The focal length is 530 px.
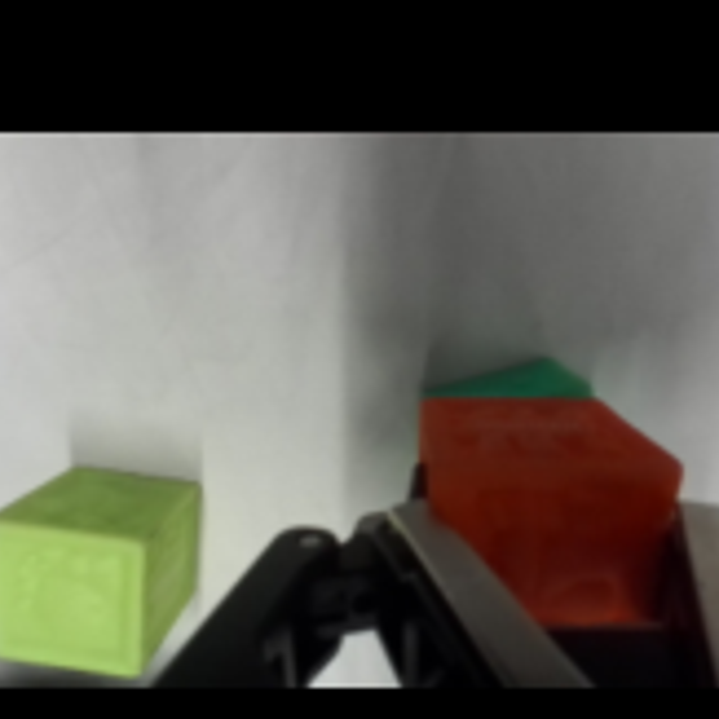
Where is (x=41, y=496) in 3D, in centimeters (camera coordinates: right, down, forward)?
(-11.7, 5.1, 20.4)

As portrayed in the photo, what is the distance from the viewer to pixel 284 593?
92mm

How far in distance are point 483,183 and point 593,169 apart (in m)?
0.04

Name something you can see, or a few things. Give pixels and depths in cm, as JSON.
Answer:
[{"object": "red cube", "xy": [549, 496], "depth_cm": 10.5}, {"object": "yellow-green cube", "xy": [94, 571], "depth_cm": 18.6}, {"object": "green cube", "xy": [513, 381], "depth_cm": 19.8}]

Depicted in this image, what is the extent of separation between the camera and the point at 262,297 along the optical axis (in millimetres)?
214

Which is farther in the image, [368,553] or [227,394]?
[227,394]

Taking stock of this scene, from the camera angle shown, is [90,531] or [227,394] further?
[227,394]

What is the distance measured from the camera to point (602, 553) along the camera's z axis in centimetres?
10.6

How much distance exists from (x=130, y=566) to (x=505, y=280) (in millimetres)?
169

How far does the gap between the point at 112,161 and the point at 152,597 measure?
0.528 ft

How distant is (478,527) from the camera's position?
0.351ft

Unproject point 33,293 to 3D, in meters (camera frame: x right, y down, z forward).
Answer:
(-0.126, -0.025, 0.224)

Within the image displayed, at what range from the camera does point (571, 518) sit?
10.5 centimetres

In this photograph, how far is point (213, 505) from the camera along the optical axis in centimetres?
22.8

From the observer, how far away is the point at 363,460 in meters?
0.22

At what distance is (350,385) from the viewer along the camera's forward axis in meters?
0.21

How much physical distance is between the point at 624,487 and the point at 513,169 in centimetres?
13.4

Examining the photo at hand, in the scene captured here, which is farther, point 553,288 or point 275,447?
point 275,447
